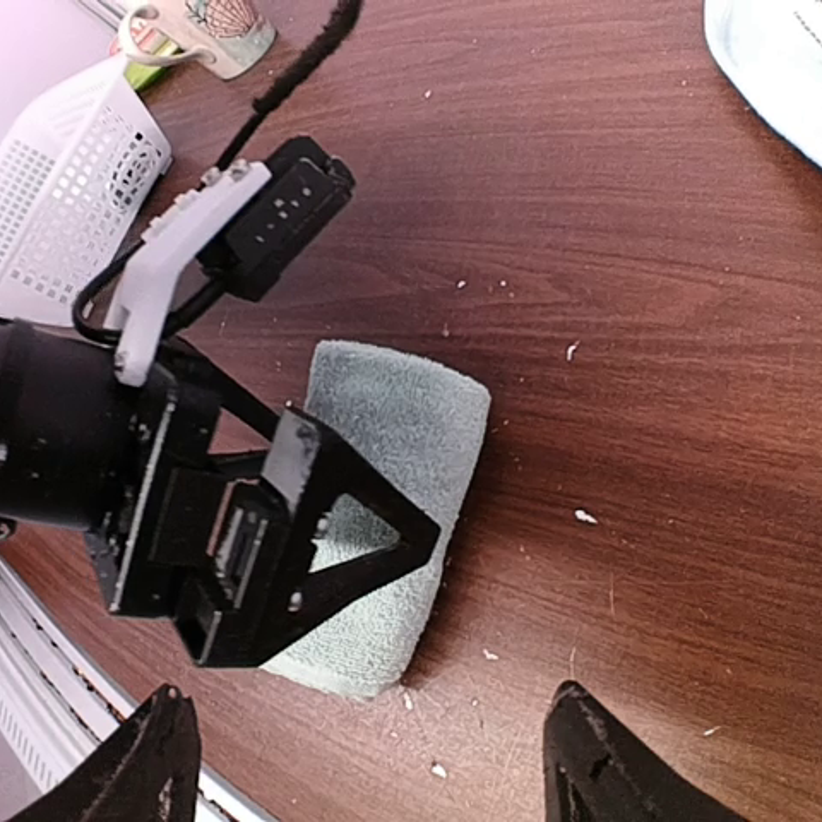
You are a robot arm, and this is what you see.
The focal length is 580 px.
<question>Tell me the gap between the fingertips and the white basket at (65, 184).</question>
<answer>Around 17.7 in, I'd say.</answer>
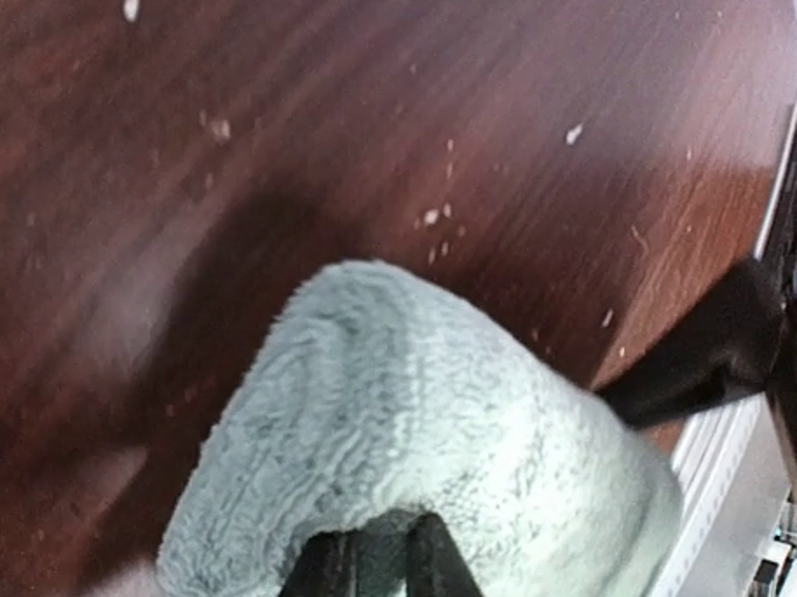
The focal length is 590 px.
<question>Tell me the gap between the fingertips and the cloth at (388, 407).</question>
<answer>Around 1.3 in, I'd say.</answer>
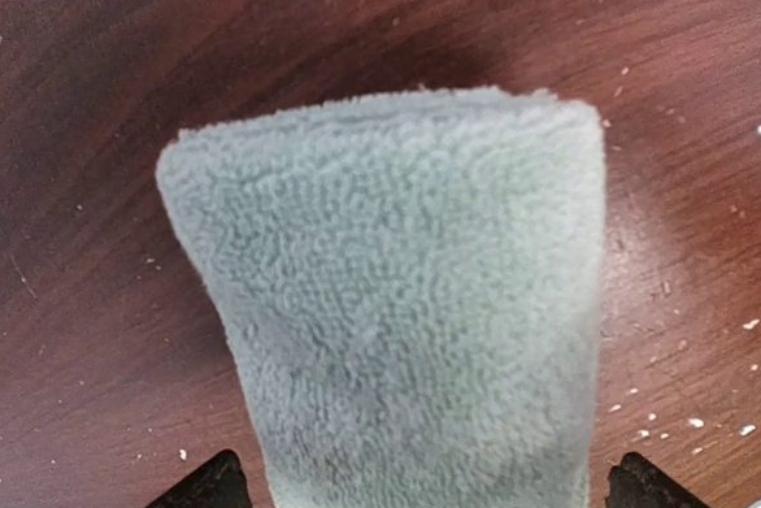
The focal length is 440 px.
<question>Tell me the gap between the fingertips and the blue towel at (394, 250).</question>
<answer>Around 2.5 in, I'd say.</answer>
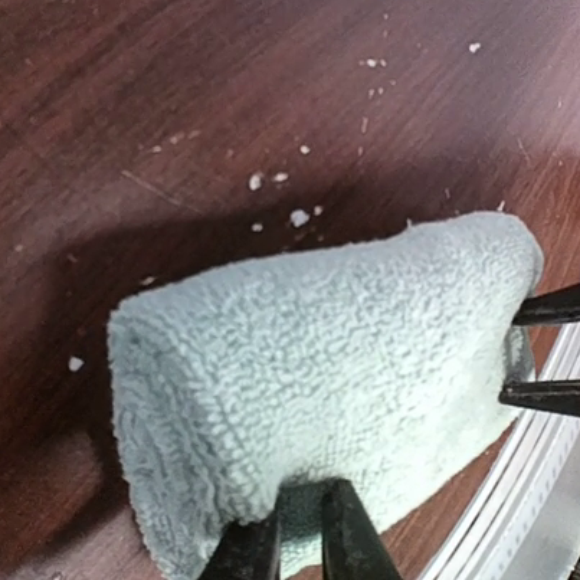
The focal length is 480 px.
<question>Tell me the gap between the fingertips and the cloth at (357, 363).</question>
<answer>Around 1.4 in, I'd say.</answer>
